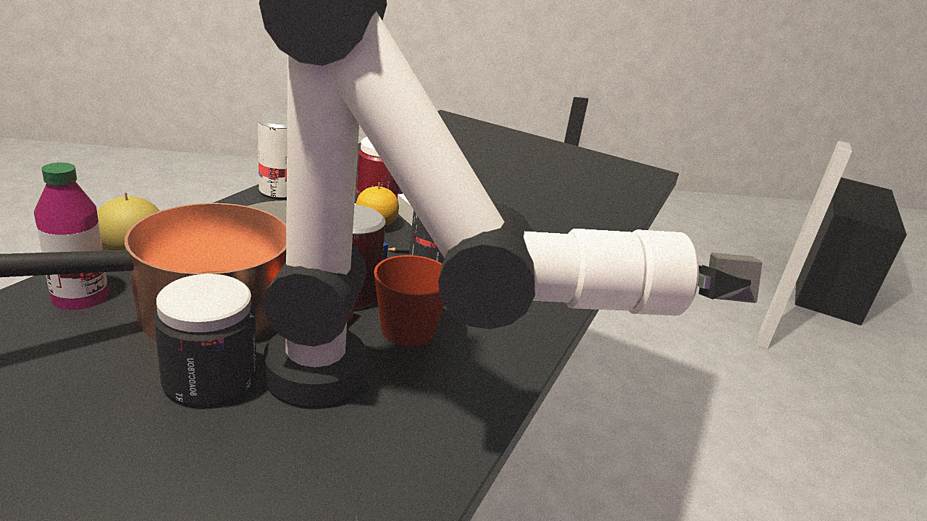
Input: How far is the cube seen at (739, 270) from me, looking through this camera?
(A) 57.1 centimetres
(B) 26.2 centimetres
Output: A
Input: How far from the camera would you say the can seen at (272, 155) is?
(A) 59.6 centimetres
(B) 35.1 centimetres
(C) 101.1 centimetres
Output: C
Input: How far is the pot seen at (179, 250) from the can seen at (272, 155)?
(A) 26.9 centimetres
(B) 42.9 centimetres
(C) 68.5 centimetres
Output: A
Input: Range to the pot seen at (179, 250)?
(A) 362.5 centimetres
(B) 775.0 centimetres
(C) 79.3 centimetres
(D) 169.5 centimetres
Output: C
